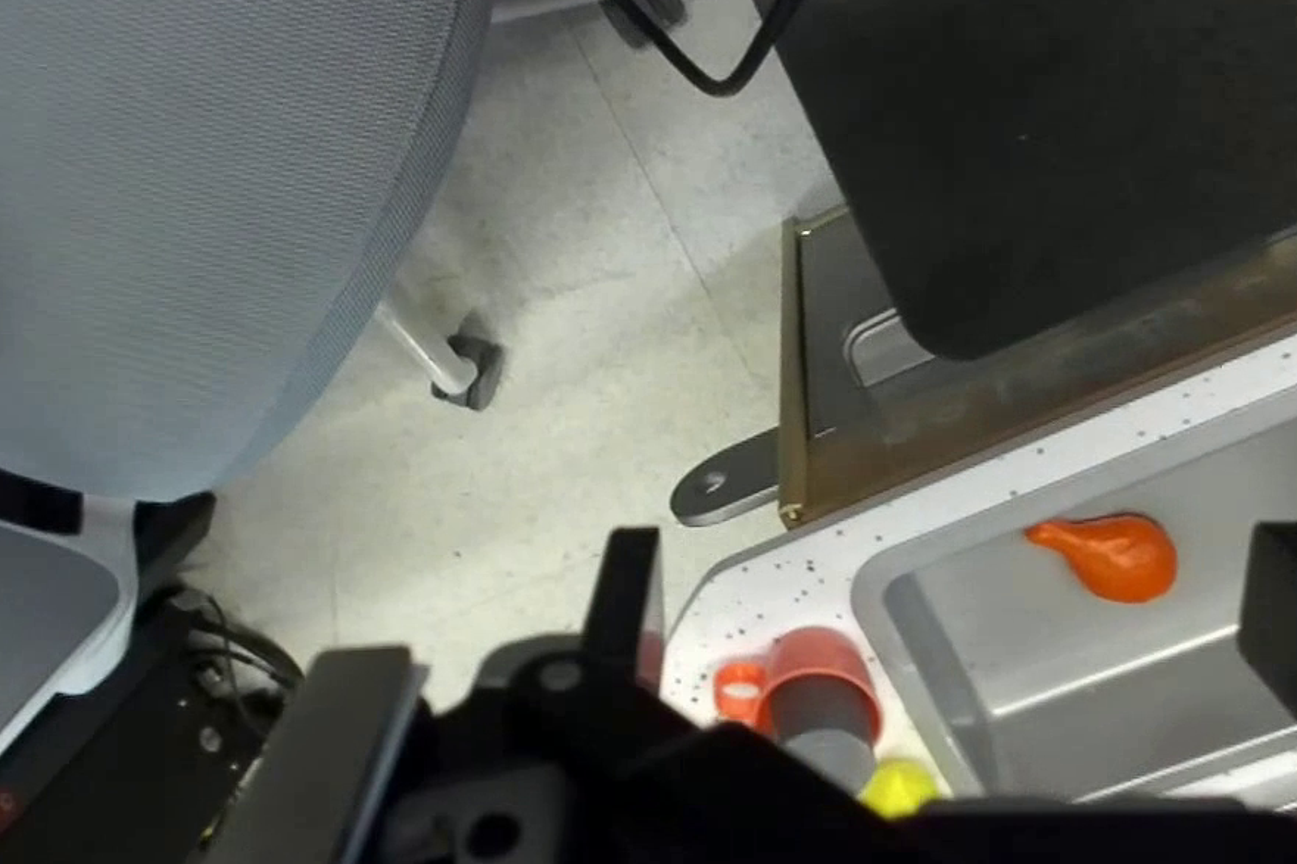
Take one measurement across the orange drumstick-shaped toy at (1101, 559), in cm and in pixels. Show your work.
Real size ≈ 4.1 cm
Opposite edges: (1098, 519), (1105, 598)
Size in pixels = √((1105 - 1098)² + (598 - 519)²) = 79 px
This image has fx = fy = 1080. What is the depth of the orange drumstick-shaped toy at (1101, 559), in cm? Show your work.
Distance = focal length × real size / size in pixels = 1080 × 4.1 / 79 = 56.1 cm
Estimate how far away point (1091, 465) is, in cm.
47.3
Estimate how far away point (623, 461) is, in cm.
111.2
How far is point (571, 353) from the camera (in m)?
1.064
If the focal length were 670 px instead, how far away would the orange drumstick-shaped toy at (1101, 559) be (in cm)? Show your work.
Distance = focal length × real size / size in pixels = 670 × 4.1 / 79 = 34.8 cm
